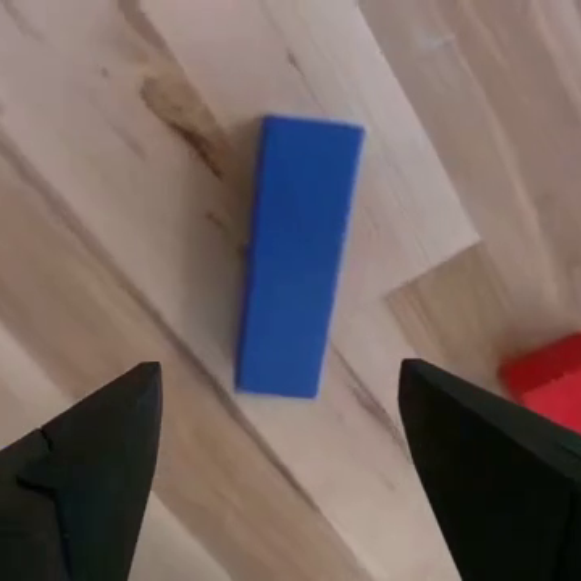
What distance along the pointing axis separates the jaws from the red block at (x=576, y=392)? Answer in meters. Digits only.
0.036
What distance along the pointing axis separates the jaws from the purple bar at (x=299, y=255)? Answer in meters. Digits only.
0.036
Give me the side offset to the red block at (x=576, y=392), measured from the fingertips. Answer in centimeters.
8.8 right
